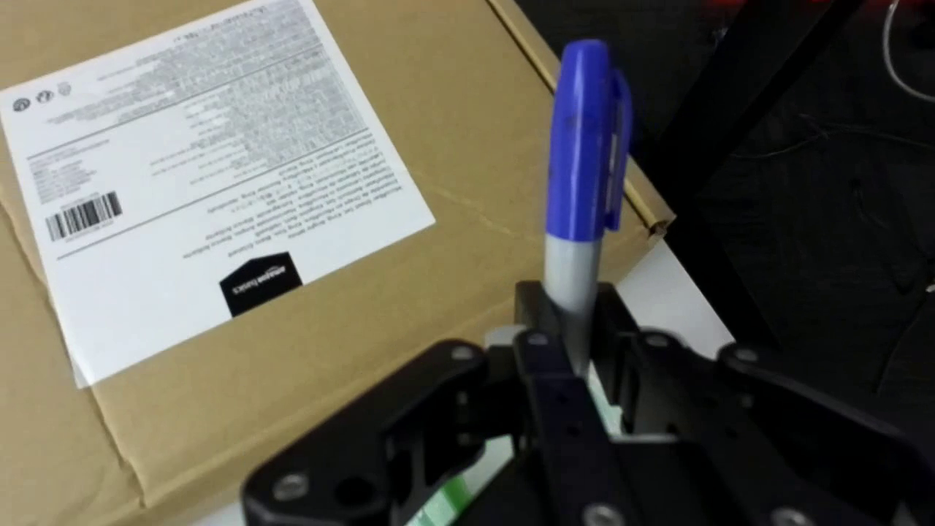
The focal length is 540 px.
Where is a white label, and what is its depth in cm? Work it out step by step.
Position in the image: (206, 158)
Edges: (37, 242), (361, 91)
Size in the image = √((361 - 37)² + (242 - 91)²) = 357 px
Real size ≈ 13.7 cm
Distance from the camera = focal length · real size / size in the image = 540 · 13.7 / 357 = 20.7 cm
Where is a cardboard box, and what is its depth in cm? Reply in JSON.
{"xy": [131, 450], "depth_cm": 17.8}
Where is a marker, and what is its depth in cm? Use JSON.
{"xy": [592, 112], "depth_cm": 13.6}
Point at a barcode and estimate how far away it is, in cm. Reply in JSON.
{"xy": [98, 209], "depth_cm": 20.9}
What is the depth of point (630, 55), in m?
1.297
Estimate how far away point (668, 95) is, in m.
1.252
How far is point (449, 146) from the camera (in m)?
0.221
